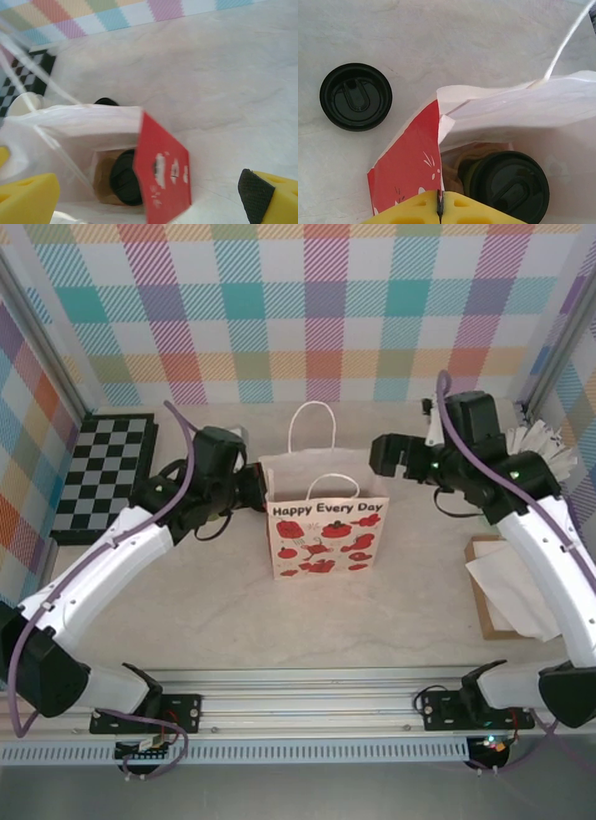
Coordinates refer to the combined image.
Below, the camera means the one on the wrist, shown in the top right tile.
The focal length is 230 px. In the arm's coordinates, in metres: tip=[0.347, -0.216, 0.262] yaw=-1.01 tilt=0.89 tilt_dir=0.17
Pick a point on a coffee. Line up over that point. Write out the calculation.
Coffee: pixel (511, 184)
Spot straight below the gripper: (362, 203)
Offset right in the image ≈ 0.137 m
Offset up in the image ≈ 0.018 m
Image right, in the arm's axes = (cos(yaw), sin(yaw)) = (cos(-1.01), sin(-1.01)) = (0.532, -0.847)
Image up, in the arm's axes = (-sin(yaw), cos(yaw)) = (0.847, 0.532)
Move = offset right * image right + offset up * image up = 0.137 * (0.532, -0.847) + 0.018 * (0.847, 0.532) = (0.088, -0.106) m
Goal = tip + move = (0.347, -0.216) + (0.088, -0.106) = (0.435, -0.322) m
Length of the move = sqrt(0.088^2 + (-0.106)^2) = 0.138 m
Already lined up (within 0.02 m)? 0.138 >= 0.02, so no
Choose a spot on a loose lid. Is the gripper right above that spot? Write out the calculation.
Loose lid: pixel (356, 97)
Spot straight below the gripper: (362, 203)
Offset right in the image ≈ -0.024 m
Offset up in the image ≈ 0.137 m
Image right, in the arm's axes = (cos(yaw), sin(yaw)) = (cos(-1.01), sin(-1.01)) = (0.532, -0.847)
Image up, in the arm's axes = (-sin(yaw), cos(yaw)) = (0.847, 0.532)
Move = offset right * image right + offset up * image up = -0.024 * (0.532, -0.847) + 0.137 * (0.847, 0.532) = (0.103, 0.093) m
Goal = tip + move = (0.347, -0.216) + (0.103, 0.093) = (0.450, -0.123) m
Length of the move = sqrt(0.103^2 + 0.093^2) = 0.139 m
Lined up (within 0.02 m)? 0.139 >= 0.02, so no
